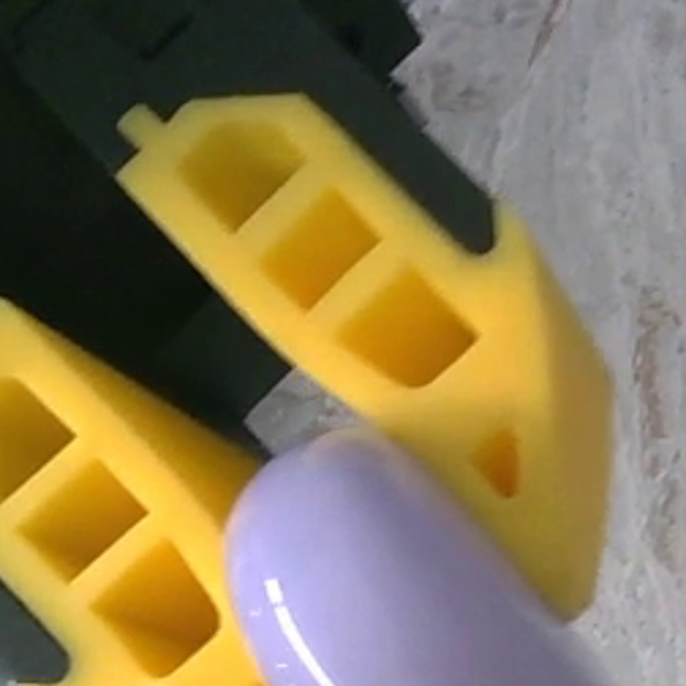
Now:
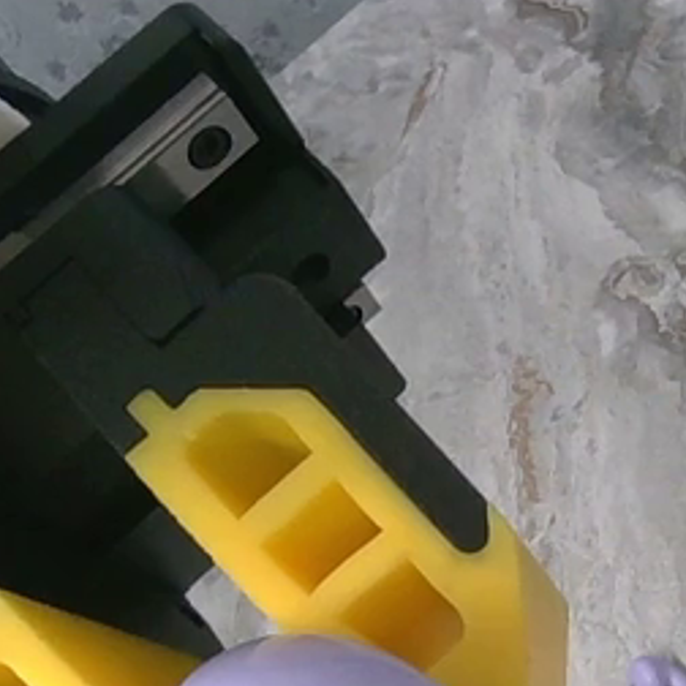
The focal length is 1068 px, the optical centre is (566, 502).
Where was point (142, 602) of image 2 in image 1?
moved
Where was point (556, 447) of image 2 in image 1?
[683, 381]
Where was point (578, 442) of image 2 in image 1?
out of view
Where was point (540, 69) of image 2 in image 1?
out of view
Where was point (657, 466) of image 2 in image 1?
out of view
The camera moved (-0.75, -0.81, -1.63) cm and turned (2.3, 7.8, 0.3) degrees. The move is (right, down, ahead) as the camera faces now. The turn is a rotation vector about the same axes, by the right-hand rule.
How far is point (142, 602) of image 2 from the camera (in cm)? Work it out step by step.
In image 1: it moved, so can't triangulate
Depth by eye ≈ 15.4 cm
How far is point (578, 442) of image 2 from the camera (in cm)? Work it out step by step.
In image 1: out of view, so can't triangulate
Depth by eye ≈ 42.1 cm
